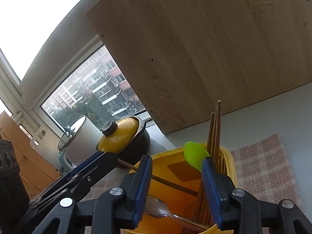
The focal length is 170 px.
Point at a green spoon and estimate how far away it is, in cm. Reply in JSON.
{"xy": [195, 153], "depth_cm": 17.9}
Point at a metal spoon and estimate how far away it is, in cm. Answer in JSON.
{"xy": [158, 208], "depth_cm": 20.1}
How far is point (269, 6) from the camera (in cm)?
26.5
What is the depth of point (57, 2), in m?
0.353
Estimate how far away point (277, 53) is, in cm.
32.0
